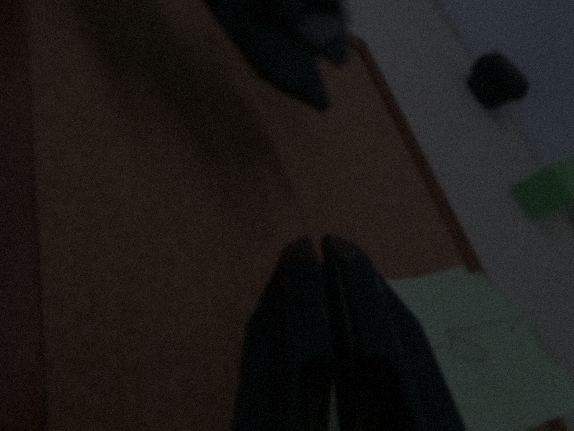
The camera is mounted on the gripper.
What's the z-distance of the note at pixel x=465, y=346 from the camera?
200 millimeters
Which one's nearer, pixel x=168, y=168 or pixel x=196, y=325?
pixel x=196, y=325
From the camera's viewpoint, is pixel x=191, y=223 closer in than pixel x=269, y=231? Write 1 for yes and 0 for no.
1
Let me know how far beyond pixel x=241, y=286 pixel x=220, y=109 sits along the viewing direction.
41 millimeters
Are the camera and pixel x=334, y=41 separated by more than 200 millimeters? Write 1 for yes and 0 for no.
0
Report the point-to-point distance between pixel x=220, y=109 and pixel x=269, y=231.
71 millimeters
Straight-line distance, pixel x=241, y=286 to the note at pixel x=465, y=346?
142 millimeters
